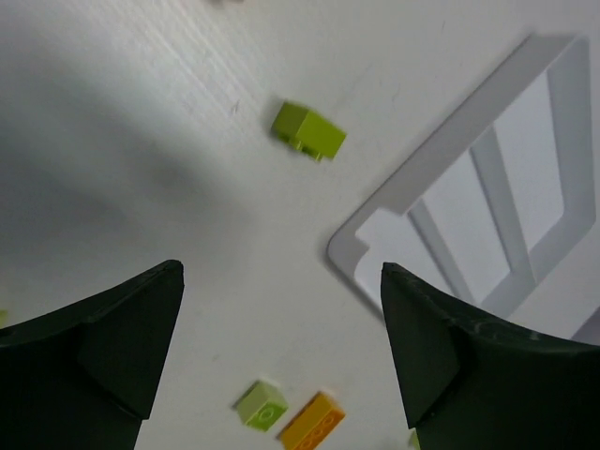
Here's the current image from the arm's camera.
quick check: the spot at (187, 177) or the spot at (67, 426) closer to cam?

The spot at (67, 426).

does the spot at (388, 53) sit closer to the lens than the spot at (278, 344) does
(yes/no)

Yes.

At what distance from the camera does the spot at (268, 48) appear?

Roughly 21.0 cm.

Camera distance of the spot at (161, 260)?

Roughly 23.5 cm.

